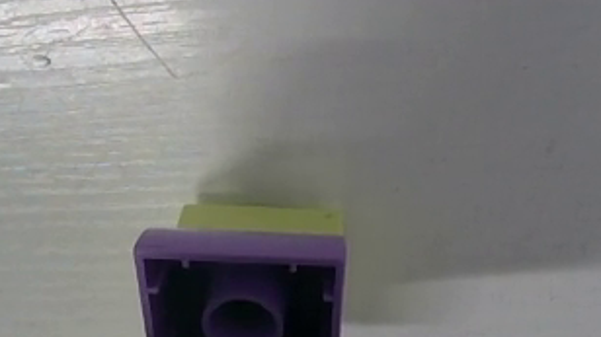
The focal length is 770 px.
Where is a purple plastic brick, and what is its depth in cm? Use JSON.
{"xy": [242, 304], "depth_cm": 13.2}
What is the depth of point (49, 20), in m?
0.134
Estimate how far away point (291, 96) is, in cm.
14.0
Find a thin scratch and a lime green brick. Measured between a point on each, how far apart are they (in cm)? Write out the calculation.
Thin scratch: pixel (116, 4), depth ≈ 13.1 cm
Lime green brick: pixel (328, 219), depth ≈ 15.0 cm
Difference across the image ≈ 5.2 cm
Depth difference = 15.0 - 13.1 = 1.9 cm
Total distance = √(difference across the image² + depth difference²) = √(5.2² + 1.9²) = 5.5 cm
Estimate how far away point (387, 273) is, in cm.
16.4
